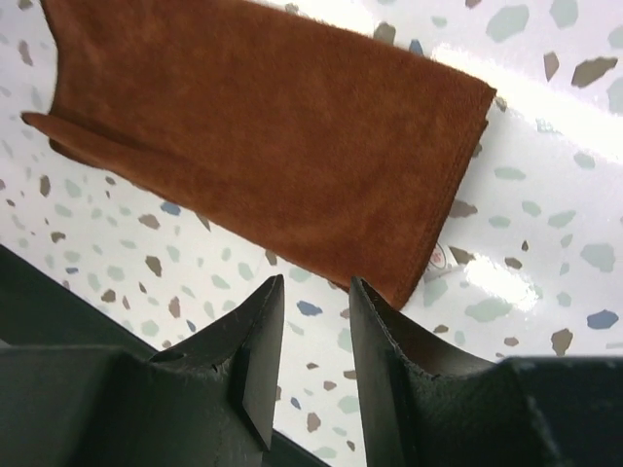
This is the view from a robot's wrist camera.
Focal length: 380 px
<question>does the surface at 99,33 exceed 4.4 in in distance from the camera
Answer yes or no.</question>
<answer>Yes</answer>
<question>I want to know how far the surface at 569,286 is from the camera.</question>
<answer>The camera is 8.9 in from the surface at 569,286.</answer>
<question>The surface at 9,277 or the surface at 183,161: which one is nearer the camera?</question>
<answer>That would be the surface at 183,161.</answer>
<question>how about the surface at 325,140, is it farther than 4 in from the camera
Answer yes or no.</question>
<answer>Yes</answer>
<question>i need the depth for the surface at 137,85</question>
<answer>Maybe 10.8 in.</answer>
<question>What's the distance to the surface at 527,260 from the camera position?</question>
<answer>Close to 9.1 in.</answer>
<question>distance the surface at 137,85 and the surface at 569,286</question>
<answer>Estimated: 12.5 in.</answer>
